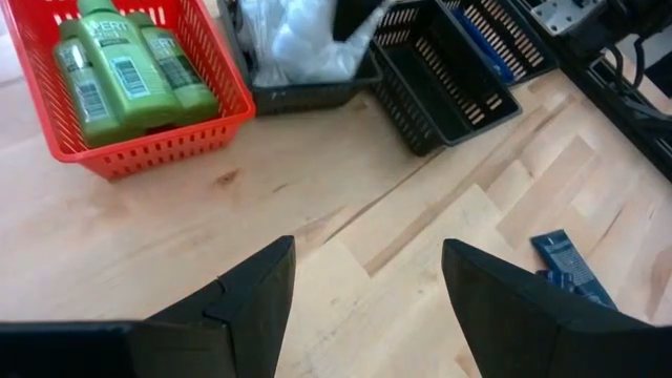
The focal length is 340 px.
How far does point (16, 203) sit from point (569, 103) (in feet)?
1.900

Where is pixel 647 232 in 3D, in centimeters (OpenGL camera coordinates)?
(36.3, -4.8, -39.6)

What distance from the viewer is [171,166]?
249mm

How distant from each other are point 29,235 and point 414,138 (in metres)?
0.288

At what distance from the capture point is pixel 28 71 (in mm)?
184

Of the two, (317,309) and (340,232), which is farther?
(340,232)

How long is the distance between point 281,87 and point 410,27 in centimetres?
19.4

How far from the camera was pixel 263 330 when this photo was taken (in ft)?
0.247

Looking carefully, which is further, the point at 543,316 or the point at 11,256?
the point at 11,256

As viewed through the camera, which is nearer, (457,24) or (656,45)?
(457,24)

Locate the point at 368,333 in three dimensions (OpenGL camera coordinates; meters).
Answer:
(0.021, -0.102, -0.246)

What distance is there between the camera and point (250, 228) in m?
0.249

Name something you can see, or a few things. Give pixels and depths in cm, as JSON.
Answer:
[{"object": "black basket", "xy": [314, 93], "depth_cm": 27.3}]

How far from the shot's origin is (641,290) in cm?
35.4

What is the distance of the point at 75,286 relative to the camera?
20.2cm

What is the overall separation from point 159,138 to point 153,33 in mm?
112

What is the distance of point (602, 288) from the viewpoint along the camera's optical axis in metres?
0.309

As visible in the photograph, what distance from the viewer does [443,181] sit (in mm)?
326
